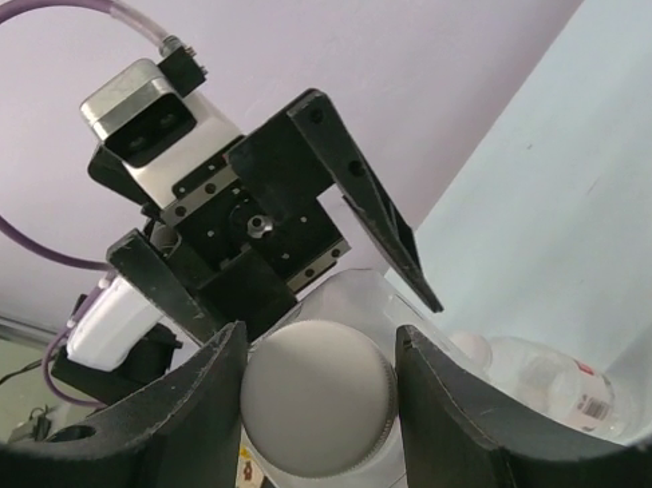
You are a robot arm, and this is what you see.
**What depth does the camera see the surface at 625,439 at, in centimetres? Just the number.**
48.7

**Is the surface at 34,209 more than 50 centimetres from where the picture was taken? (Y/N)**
Y

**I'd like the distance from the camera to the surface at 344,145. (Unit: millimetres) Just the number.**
272

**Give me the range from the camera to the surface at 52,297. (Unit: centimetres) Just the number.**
83.2

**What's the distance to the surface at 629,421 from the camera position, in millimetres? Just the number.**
488

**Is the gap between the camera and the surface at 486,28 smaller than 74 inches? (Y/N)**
Y

